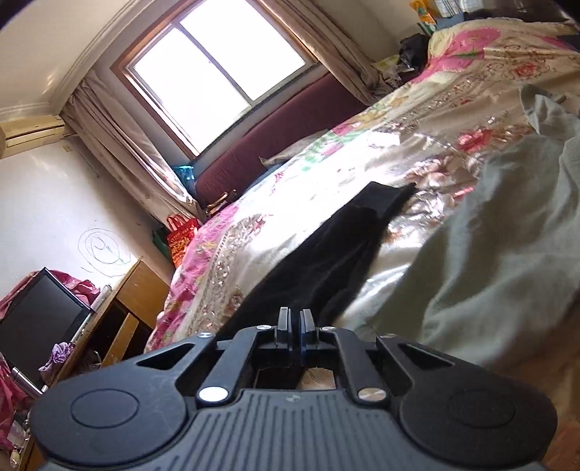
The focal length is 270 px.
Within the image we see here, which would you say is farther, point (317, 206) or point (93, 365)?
point (93, 365)

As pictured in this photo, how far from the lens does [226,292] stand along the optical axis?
58.8 centimetres

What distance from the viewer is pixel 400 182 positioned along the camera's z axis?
0.47 meters

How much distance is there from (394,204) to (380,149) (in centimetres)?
32.1

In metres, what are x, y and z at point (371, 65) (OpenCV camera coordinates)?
(0.662, -1.584, 1.837)

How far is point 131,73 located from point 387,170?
2746 mm

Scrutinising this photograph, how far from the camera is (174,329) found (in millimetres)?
643

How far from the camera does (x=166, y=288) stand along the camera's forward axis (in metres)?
1.39

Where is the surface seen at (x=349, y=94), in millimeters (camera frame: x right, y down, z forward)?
(465, -1305, 1937)

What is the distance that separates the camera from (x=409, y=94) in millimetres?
898

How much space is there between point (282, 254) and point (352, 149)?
1.576ft

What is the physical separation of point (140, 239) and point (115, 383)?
2509 millimetres

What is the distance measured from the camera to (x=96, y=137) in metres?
1.87

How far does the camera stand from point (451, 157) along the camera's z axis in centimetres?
41.3

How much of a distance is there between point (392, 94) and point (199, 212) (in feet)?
5.79

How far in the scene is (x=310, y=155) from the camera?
3.646ft

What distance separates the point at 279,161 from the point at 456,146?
168.2 cm

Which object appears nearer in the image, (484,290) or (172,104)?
(484,290)

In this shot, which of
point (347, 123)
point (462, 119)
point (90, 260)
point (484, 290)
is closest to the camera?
point (484, 290)

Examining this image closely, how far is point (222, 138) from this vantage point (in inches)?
87.03

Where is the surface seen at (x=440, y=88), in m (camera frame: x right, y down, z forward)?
(0.513, -0.572, 0.717)

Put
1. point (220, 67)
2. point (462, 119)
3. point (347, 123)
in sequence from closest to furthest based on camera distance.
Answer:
point (462, 119)
point (347, 123)
point (220, 67)

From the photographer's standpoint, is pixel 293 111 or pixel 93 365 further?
pixel 293 111
